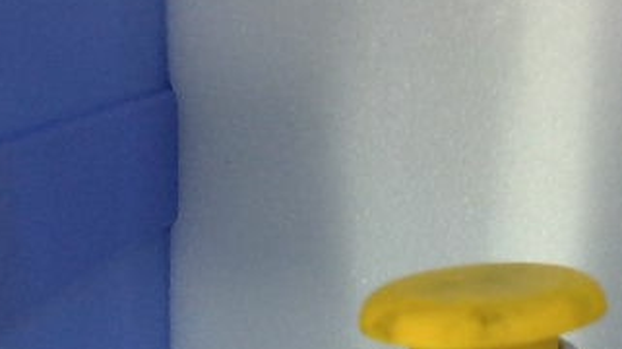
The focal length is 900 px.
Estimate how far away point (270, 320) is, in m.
0.242
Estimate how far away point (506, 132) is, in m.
0.226
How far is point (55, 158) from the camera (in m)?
0.164
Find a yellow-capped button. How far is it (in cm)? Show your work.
Pixel: (487, 322)
Edge pixels: (361, 323), (586, 323)
Apparent size = 586 - 361 = 225 px
True size ≈ 3.7 cm
Distance from the camera = focal length · true size / apparent size = 900 · 3.7 / 225 = 14.8 cm
